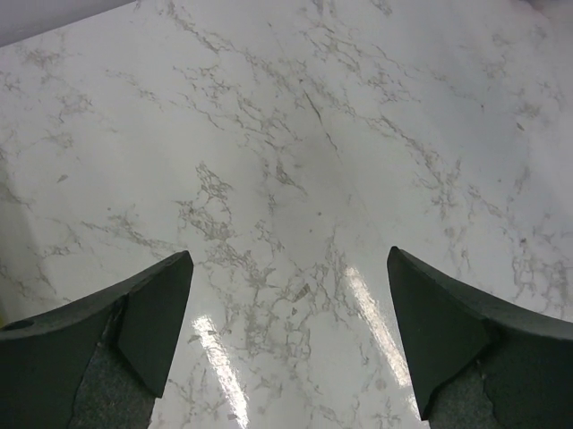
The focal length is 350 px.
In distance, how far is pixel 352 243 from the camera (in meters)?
0.408

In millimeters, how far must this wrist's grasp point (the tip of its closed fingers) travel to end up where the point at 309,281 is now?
255

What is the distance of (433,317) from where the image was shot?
4.04 inches

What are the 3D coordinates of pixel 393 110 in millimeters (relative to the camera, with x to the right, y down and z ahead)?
(127, -132, 436)

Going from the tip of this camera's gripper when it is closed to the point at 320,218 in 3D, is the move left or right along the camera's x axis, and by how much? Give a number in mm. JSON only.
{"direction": "right", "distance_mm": 36}

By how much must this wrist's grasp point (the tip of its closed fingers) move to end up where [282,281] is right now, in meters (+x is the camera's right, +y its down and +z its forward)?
(-0.008, 0.055, 0.245)

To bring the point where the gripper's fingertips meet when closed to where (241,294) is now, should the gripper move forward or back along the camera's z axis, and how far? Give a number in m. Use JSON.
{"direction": "forward", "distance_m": 0.239}

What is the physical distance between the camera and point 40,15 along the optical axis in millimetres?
390

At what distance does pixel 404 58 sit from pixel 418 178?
0.519ft

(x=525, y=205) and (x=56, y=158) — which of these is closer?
(x=56, y=158)

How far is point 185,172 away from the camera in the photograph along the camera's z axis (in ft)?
1.312

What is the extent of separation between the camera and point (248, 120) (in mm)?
416

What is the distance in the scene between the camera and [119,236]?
383 millimetres

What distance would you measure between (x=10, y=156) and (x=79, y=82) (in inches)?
4.39

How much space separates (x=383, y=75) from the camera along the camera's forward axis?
442 millimetres

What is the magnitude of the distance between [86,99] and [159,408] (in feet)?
1.155

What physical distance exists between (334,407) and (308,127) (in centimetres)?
32.0

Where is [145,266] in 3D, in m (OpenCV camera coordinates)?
(-0.159, 0.056, 0.381)

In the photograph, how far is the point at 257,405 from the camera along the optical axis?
37.4 centimetres

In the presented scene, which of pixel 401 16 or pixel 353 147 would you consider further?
pixel 401 16

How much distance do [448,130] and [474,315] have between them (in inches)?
16.26

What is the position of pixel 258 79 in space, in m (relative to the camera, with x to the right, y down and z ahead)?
(-0.040, -0.166, 0.424)

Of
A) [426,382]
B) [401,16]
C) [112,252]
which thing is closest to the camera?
[426,382]

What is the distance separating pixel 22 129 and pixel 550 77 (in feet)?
2.162

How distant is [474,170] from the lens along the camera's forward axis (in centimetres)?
43.7

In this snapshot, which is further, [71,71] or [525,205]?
[525,205]

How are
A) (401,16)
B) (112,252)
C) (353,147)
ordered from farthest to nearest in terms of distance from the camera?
1. (401,16)
2. (353,147)
3. (112,252)
